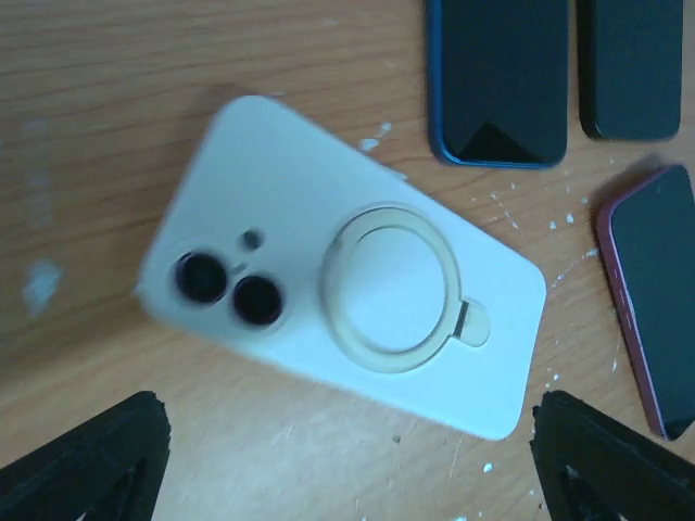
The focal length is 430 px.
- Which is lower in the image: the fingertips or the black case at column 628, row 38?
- The fingertips are lower in the image.
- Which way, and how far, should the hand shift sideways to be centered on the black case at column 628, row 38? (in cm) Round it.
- 14 cm to the right, roughly.
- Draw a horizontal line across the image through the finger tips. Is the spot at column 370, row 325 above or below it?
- In the image, the spot at column 370, row 325 is above the finger tips.
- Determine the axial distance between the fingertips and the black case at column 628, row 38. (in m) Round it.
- Still 0.17 m.
